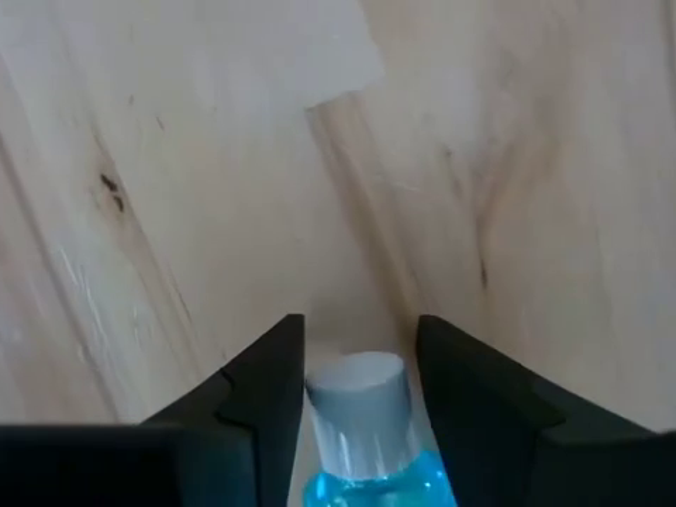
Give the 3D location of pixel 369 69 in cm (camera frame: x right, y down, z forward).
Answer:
(0.7, -4.3, 10.6)

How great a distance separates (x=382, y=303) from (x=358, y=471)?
38 mm

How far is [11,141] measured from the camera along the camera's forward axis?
0.371 feet

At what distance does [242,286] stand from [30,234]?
5.8cm

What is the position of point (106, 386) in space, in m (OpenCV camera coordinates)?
(-0.061, 0.035, 0.118)

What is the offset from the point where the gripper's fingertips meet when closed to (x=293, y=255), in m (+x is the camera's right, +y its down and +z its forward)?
(-0.017, -0.018, 0.002)

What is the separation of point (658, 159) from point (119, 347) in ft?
0.45

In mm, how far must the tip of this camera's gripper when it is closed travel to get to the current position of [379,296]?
9

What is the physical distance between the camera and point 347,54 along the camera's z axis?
106mm

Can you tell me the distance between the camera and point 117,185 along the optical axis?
11.2 centimetres

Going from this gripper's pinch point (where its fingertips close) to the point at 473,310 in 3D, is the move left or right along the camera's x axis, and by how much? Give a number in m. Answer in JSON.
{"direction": "right", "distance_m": 0.026}

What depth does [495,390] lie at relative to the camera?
0.07 m

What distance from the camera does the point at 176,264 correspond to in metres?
0.11

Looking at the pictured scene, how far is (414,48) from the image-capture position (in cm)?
10.5

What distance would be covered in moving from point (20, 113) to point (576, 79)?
0.14 meters

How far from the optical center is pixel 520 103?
0.10m

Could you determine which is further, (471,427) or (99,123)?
(99,123)

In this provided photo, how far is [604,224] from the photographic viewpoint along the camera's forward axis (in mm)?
106

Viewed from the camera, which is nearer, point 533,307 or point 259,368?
point 259,368

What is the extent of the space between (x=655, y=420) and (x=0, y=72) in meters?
0.18

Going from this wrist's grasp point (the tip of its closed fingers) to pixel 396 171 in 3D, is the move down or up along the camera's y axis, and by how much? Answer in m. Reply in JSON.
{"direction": "up", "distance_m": 0.038}

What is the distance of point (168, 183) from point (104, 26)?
0.04 metres

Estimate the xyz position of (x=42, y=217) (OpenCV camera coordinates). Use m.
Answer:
(-0.077, -0.009, 0.115)

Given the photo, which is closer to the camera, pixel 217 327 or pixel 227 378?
pixel 227 378

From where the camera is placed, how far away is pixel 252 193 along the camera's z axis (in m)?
0.11
